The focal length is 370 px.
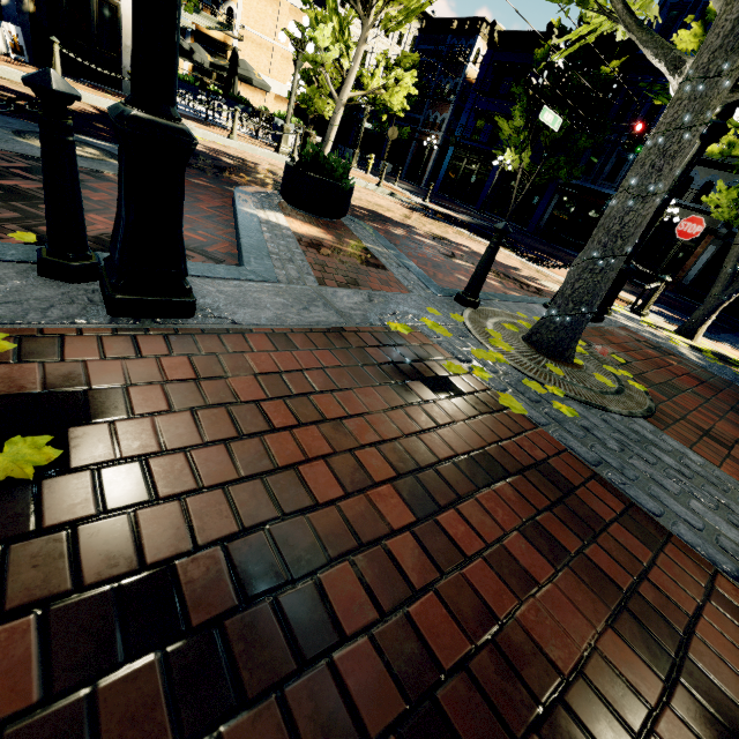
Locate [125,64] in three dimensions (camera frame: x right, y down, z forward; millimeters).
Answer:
(-7962, -9957, 12047)

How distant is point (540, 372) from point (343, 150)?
104 ft

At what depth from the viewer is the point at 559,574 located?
1372 millimetres

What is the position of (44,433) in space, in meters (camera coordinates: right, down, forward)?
(-1.03, 0.20, 1.17)

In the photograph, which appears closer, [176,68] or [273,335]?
[176,68]

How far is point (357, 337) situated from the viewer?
8.14 ft

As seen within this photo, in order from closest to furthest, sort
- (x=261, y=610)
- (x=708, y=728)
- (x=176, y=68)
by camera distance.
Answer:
1. (x=261, y=610)
2. (x=708, y=728)
3. (x=176, y=68)

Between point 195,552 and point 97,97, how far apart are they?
39.6 feet

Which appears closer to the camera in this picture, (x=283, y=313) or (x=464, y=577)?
(x=464, y=577)

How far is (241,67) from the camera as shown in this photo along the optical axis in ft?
52.1

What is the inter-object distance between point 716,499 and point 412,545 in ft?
6.97

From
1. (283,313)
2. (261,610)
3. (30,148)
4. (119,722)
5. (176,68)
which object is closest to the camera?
(119,722)

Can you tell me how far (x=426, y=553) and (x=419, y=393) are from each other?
1.00m

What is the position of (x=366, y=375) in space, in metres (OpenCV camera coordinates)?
(-0.02, 0.04, 2.11)

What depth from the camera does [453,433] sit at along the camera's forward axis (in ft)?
6.22

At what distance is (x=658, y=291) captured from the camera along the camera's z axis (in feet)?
26.2

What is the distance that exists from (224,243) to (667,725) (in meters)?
4.05

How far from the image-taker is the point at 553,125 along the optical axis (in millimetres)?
16219

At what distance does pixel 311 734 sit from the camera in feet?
2.59

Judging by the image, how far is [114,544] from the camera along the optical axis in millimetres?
969

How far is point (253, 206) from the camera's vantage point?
4602 mm

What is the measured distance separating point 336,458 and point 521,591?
79 cm
